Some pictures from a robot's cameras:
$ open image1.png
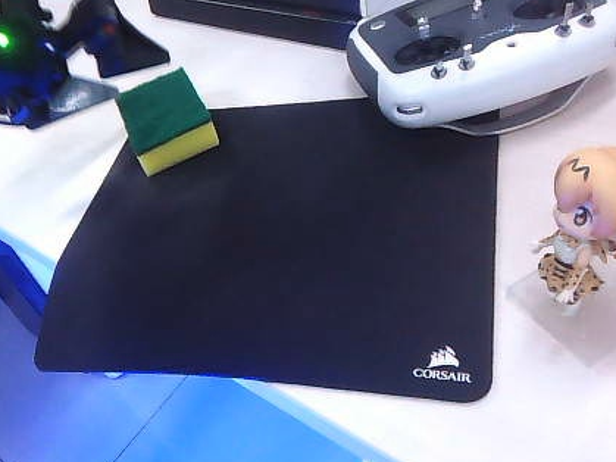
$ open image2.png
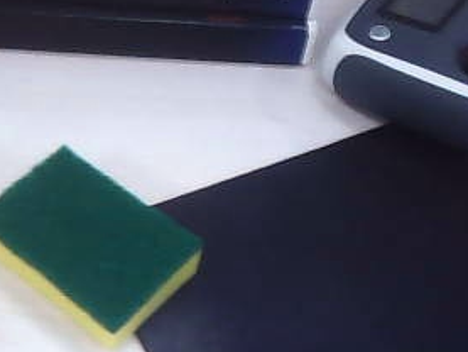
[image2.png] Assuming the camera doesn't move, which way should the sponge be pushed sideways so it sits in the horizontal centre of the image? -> right
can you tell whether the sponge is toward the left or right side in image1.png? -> left
